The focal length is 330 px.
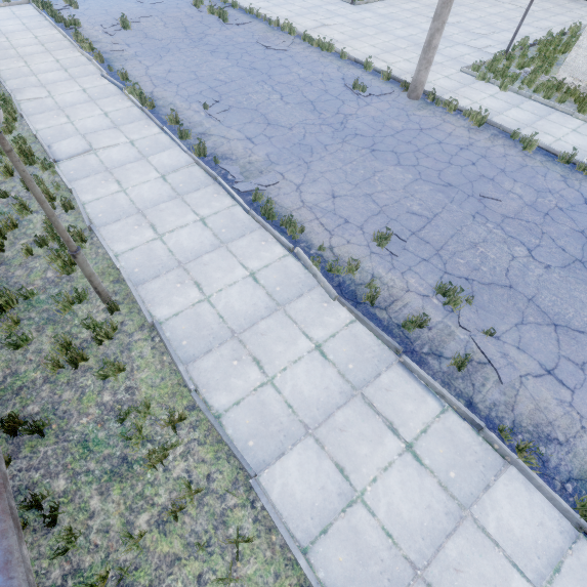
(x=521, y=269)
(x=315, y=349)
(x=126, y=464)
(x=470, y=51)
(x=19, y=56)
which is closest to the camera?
(x=126, y=464)

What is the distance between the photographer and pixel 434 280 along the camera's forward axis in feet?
22.2

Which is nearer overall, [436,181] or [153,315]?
[153,315]

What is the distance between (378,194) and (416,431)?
5749 mm

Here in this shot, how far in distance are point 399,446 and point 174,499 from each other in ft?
10.4

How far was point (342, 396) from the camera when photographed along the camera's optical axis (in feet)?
16.9

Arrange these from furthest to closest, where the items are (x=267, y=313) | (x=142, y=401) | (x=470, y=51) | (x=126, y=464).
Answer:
(x=470, y=51)
(x=267, y=313)
(x=142, y=401)
(x=126, y=464)

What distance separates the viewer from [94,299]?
5.88 metres

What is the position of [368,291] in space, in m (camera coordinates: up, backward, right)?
(0.03, -6.47, 1.45)

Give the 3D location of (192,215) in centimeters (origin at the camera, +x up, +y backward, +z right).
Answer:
(177, -743, -233)

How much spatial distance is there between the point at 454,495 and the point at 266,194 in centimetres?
691

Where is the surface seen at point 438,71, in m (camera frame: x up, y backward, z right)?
(8.98, -13.65, 5.85)

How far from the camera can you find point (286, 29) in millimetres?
15590

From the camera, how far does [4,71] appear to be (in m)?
11.3

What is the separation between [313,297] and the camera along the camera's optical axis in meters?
6.28

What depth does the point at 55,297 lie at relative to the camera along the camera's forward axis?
19.2ft

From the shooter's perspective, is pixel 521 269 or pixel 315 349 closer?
pixel 315 349

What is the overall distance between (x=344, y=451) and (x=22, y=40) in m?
19.3

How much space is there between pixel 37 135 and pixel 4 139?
701cm

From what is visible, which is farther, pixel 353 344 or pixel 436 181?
pixel 436 181

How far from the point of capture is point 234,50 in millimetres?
13747

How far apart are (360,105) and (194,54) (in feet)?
24.0

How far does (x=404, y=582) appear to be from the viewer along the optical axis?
387 centimetres
